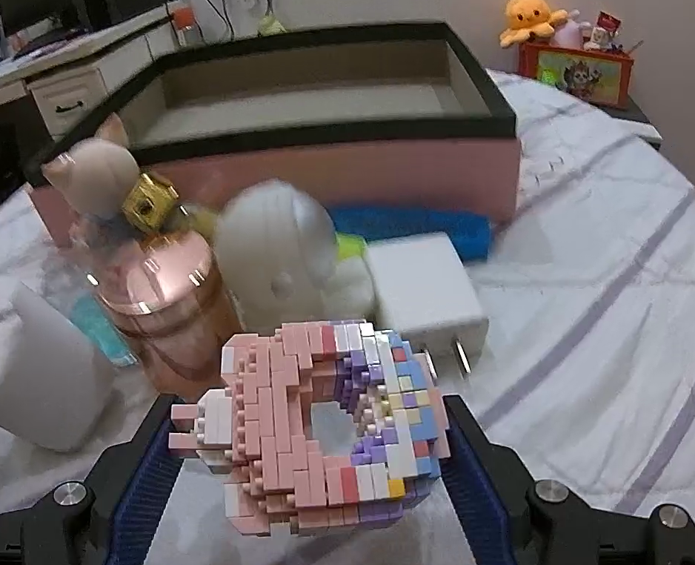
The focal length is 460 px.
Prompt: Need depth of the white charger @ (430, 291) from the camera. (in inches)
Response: 6.7 inches

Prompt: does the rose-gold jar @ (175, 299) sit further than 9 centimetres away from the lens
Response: Yep

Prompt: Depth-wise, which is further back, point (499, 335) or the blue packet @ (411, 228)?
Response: The blue packet @ (411, 228)

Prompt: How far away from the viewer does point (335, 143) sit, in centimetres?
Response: 20.6 centimetres

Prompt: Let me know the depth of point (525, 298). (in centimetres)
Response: 18.6 centimetres

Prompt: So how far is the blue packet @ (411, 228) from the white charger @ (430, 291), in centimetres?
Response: 4.9 centimetres

